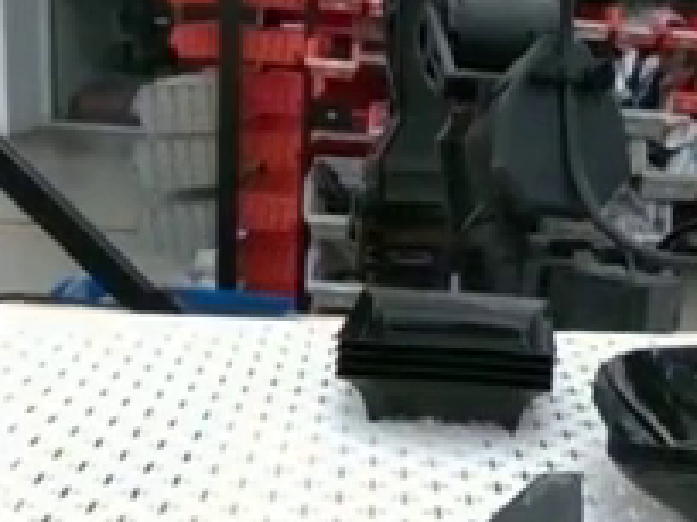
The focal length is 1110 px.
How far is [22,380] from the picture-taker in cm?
34.7

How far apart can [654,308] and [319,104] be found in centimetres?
189.4

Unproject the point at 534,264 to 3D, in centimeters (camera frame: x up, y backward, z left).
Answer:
(-0.2, -54.1, -9.2)

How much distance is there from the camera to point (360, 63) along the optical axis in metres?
2.306

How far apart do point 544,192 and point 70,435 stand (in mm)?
261

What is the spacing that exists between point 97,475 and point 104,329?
0.434 ft

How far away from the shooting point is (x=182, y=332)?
406 millimetres

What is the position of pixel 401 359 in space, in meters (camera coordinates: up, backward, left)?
(-0.029, -0.324, -0.016)

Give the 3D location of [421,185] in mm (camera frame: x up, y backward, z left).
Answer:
(48, -717, -49)

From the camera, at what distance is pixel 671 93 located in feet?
7.022

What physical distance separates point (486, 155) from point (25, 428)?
0.886 feet

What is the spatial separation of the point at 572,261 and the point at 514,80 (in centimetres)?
9.2

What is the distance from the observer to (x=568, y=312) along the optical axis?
535mm

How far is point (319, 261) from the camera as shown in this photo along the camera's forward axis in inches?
87.53

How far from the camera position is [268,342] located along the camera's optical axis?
39.7 cm

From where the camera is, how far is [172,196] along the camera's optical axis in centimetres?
255.7

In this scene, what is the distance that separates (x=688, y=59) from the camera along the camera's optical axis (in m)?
2.136

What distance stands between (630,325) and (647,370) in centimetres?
23.5
